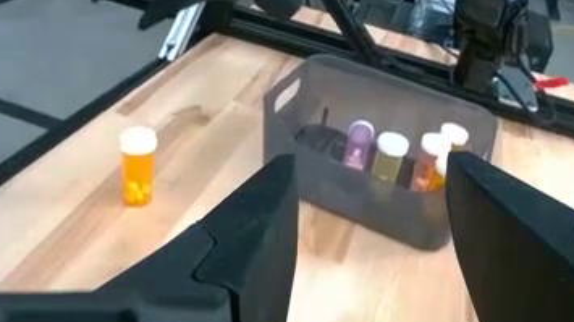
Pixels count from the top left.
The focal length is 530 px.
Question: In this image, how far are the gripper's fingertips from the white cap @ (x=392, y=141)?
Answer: approximately 35.1 cm

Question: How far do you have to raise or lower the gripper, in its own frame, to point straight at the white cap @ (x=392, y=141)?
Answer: down: 14.6 cm

